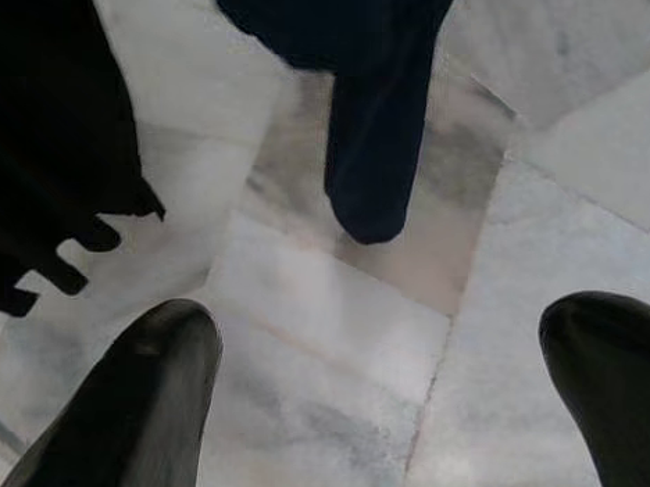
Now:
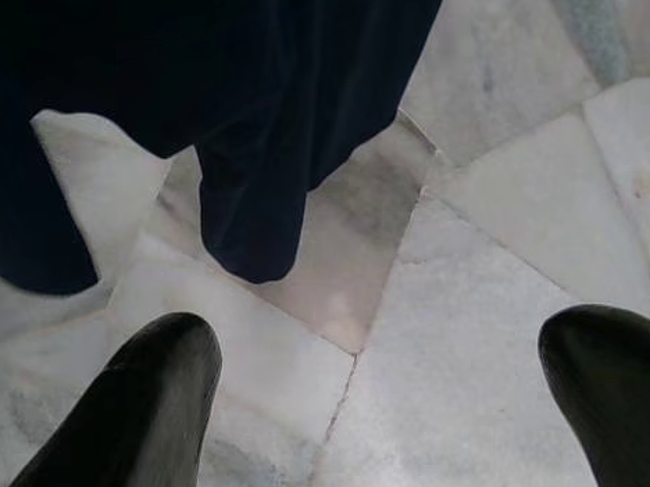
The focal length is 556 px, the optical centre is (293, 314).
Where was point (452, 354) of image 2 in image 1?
hidden
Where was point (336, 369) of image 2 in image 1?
[433, 331]
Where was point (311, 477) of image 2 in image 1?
[415, 438]
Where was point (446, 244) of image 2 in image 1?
[534, 204]
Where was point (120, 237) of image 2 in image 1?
[214, 219]
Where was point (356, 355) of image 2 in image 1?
[451, 317]
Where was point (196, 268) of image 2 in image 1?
[288, 242]
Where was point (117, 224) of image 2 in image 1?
[211, 207]
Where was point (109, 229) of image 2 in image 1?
[203, 212]
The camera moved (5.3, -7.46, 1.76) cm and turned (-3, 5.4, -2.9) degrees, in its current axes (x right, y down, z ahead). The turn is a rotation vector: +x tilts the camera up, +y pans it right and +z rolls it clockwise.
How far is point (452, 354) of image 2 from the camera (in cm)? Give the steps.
Match in image 1: hidden, so can't triangulate
Estimated depth ≈ 67.3 cm
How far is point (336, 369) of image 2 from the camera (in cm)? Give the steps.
Match in image 1: (433, 331)
Lens distortion: small
With the camera's turn undone = (433, 331) rotated by (3, -5.4, 2.9) degrees = (378, 307)
Shift in y = 307 − 369 = -62 px
Pixels from centre = 307 − 314 = -7 px
Depth = (focal length × move down − pixels from centre × move ahead) / shift = (556 × (-7.46) − (-7) × 1.76) / (-62) = (-4147.76 − (-12.32)) / (-62) = -4135.44 / (-62) = 66.7 cm
